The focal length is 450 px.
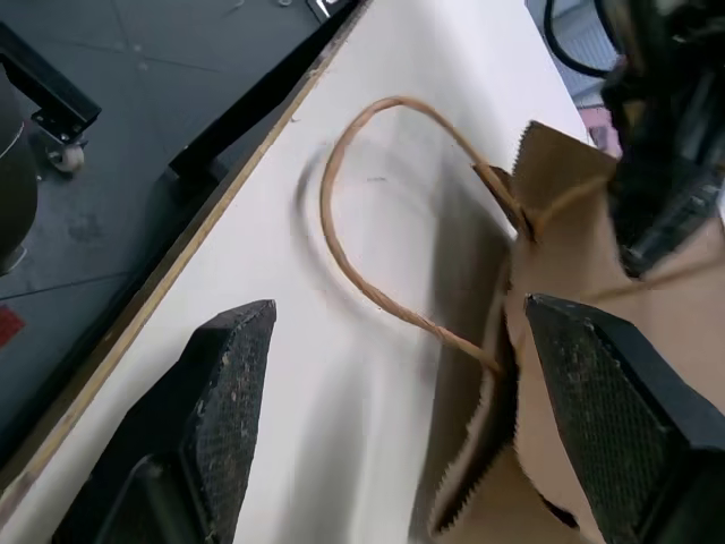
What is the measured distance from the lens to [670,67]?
0.15 meters

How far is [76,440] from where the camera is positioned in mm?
81

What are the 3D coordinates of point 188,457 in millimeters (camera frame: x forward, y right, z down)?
(58, -22, 24)

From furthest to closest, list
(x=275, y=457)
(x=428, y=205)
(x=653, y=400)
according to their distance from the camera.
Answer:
(x=428, y=205)
(x=275, y=457)
(x=653, y=400)

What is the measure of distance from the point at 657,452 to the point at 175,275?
99 millimetres

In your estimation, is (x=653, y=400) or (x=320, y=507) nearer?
(x=653, y=400)

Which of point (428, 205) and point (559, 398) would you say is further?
point (428, 205)

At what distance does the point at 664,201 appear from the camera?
13.2 centimetres

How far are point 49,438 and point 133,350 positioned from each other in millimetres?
21

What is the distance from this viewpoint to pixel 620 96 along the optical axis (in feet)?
0.55

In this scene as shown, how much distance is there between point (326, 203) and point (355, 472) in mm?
86

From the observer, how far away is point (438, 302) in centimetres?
19.4

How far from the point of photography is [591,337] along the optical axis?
76 mm

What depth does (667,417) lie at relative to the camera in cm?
6.1

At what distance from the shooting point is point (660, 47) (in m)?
0.15

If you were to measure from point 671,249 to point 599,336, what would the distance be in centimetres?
8.0

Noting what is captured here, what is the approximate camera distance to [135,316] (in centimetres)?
9.7

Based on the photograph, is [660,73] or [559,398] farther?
[660,73]

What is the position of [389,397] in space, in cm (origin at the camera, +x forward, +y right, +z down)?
(15.2, 1.0, 4.2)

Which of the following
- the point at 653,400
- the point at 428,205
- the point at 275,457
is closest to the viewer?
the point at 653,400

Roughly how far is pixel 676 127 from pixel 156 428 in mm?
168

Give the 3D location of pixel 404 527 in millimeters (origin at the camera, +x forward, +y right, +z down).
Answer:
(140, 15, 80)
